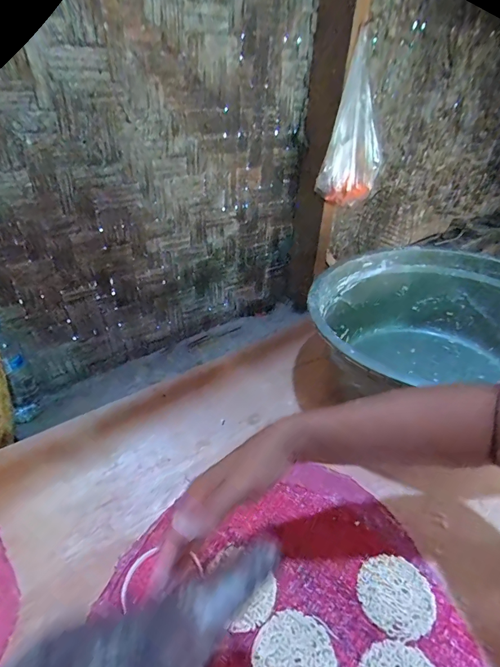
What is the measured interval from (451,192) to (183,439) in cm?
125.5

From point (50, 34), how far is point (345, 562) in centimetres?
79.8

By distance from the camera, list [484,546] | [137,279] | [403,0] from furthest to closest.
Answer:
[403,0]
[137,279]
[484,546]

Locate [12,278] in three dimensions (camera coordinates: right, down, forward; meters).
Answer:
(-0.420, -0.097, 0.665)

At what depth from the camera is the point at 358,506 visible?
495 millimetres

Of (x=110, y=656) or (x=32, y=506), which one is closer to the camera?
(x=110, y=656)

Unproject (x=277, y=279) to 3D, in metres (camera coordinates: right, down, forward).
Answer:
(0.077, -0.151, 1.060)

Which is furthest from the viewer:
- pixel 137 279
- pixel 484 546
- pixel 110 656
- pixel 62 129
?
pixel 137 279

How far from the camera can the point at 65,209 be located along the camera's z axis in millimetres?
658

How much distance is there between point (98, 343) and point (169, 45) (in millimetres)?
575

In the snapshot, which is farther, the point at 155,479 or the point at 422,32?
the point at 422,32

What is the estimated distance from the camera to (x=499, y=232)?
56.83 inches

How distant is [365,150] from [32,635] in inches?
37.65

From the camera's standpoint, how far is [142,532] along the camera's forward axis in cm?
47.6

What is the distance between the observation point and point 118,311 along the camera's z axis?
0.823 m

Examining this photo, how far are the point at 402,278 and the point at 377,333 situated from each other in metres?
0.123

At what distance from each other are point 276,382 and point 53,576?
443 millimetres

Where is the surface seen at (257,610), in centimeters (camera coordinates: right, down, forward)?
(0.8, 29.1, 39.6)

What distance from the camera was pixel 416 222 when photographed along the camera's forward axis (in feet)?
4.303

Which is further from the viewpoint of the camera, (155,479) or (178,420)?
(178,420)

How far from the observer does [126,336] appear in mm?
862

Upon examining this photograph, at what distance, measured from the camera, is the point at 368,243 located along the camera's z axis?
46.94 inches

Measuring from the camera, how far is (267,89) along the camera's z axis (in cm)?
78.7
